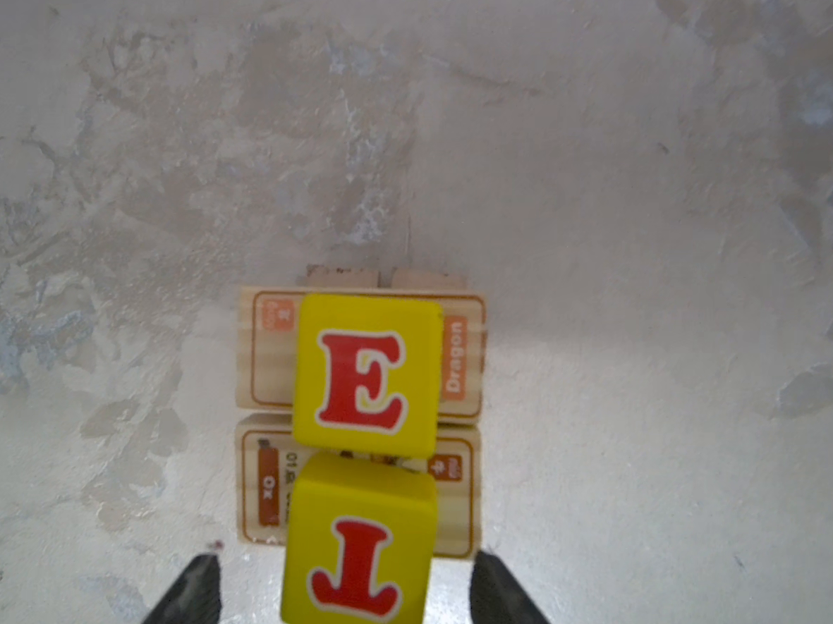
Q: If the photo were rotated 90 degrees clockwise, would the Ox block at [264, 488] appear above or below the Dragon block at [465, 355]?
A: above
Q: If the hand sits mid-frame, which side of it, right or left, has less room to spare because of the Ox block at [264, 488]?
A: left
